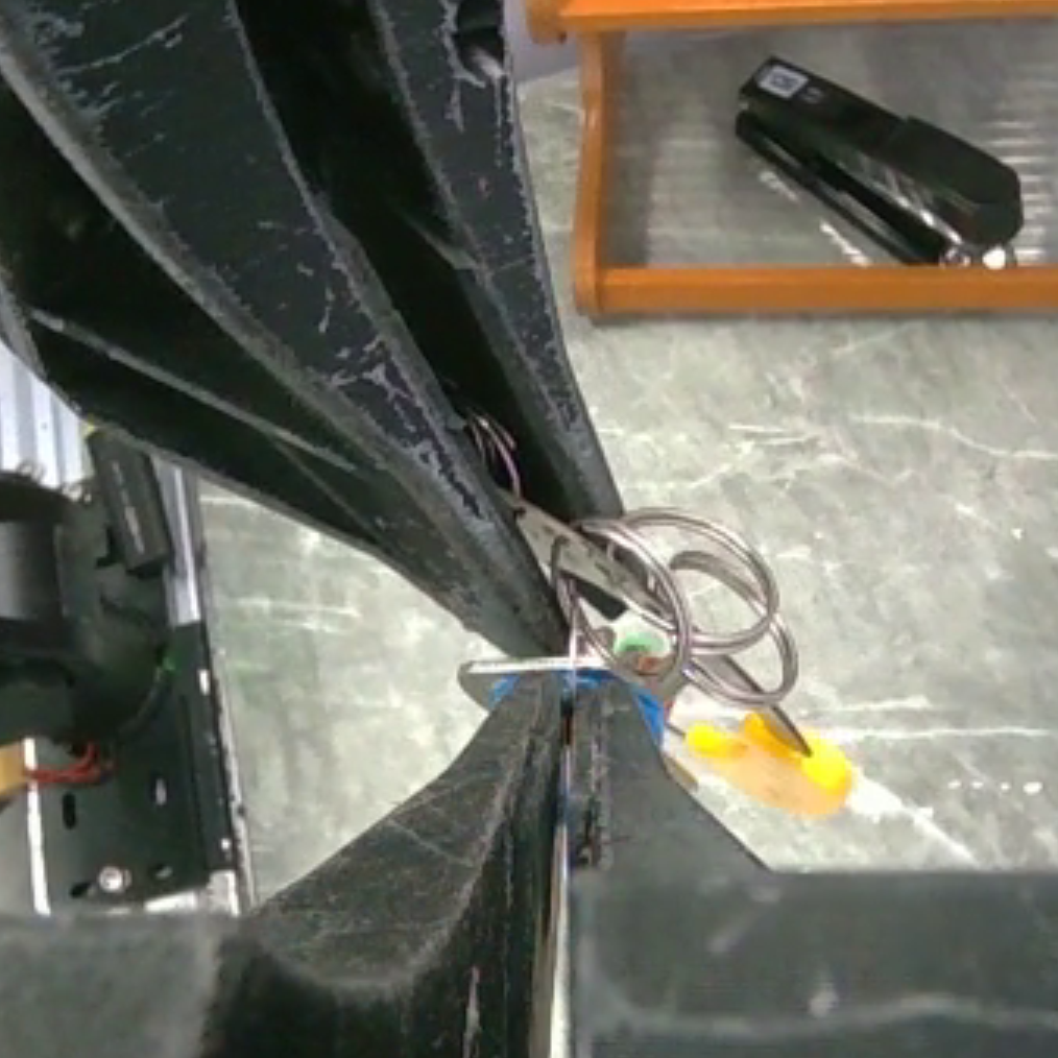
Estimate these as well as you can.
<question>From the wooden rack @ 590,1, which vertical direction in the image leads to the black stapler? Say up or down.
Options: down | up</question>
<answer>down</answer>
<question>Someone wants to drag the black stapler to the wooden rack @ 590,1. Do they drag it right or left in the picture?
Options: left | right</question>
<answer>left</answer>
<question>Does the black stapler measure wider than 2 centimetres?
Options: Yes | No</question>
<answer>Yes</answer>
